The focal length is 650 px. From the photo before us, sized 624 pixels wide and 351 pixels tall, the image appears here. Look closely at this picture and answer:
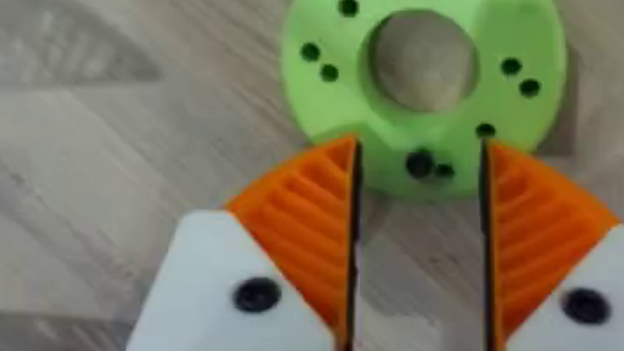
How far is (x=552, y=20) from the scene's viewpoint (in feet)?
0.588

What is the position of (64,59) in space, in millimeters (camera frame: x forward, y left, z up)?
(251, 90, 43)

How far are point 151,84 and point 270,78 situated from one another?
45 mm

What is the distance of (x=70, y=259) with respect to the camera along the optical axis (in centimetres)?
28.3

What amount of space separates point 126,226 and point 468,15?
159mm

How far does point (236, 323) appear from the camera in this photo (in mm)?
138

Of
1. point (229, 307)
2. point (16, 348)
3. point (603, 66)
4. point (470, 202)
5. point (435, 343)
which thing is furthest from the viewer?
point (16, 348)

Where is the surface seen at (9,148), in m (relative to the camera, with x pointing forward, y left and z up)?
(0.272, 0.116, 0.011)

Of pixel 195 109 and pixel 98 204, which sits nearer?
pixel 195 109

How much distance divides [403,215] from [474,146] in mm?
40

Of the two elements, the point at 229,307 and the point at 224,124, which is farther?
the point at 224,124

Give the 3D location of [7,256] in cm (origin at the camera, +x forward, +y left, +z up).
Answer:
(29.1, 12.4, -3.3)

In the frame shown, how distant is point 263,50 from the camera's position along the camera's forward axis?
22.8 cm

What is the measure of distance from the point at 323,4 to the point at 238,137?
0.066m

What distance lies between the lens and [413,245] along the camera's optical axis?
0.777 ft

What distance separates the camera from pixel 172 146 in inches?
9.88

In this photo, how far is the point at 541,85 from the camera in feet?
0.610

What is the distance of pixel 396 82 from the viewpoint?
0.703 ft

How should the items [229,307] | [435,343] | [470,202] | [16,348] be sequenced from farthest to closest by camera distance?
[16,348] → [435,343] → [470,202] → [229,307]

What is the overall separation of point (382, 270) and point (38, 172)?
0.460 ft

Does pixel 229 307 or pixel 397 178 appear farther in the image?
pixel 397 178

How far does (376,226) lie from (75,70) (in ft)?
0.410

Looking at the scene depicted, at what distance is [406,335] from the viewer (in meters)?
0.250
